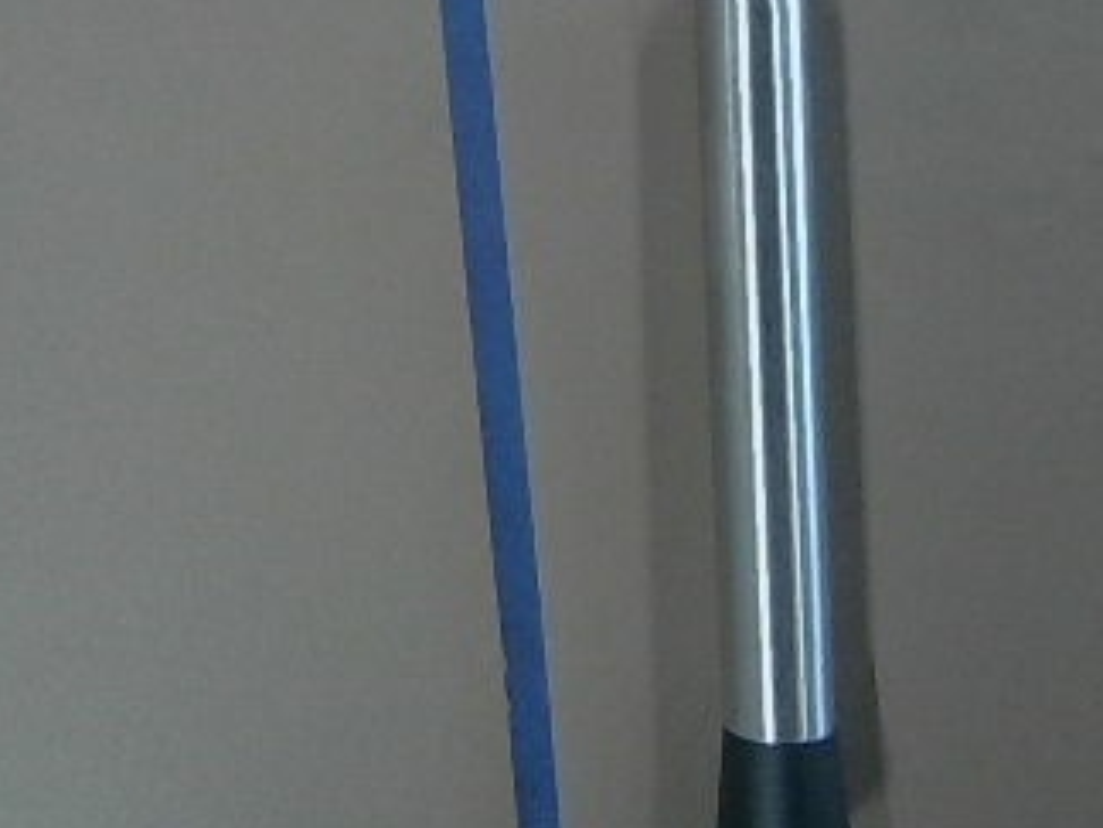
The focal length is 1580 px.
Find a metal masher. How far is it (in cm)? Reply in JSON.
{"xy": [771, 427], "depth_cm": 35.5}
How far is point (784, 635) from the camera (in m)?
0.357
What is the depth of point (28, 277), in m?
0.351
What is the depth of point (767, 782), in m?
0.354
